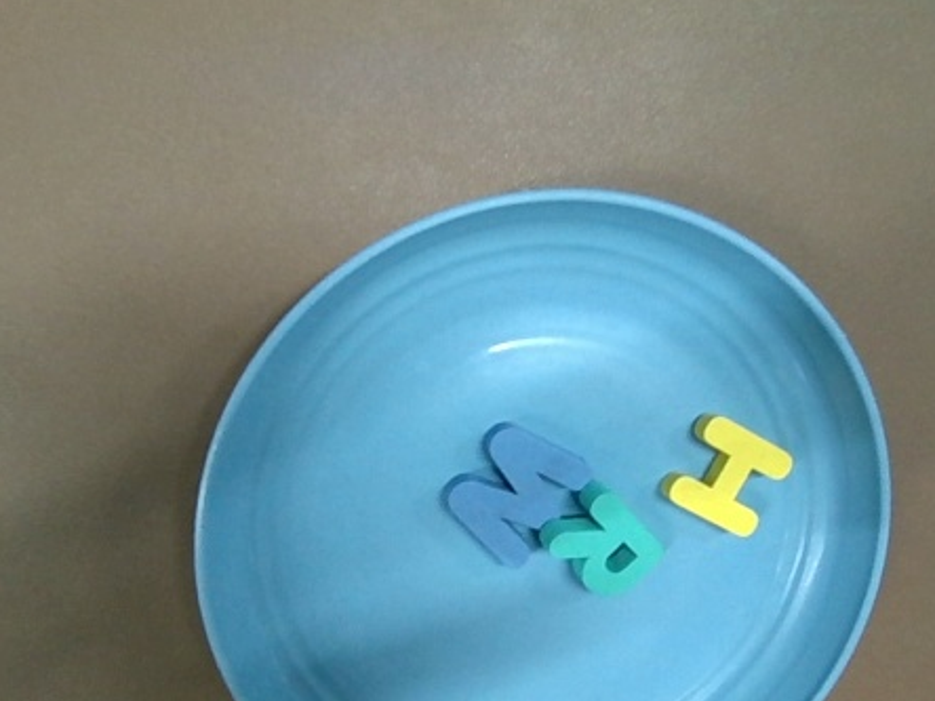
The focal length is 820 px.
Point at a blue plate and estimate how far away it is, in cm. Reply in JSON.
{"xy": [228, 571], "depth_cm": 22.1}
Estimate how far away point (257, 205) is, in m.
0.22
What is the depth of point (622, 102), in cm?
22.4
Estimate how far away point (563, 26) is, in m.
0.22
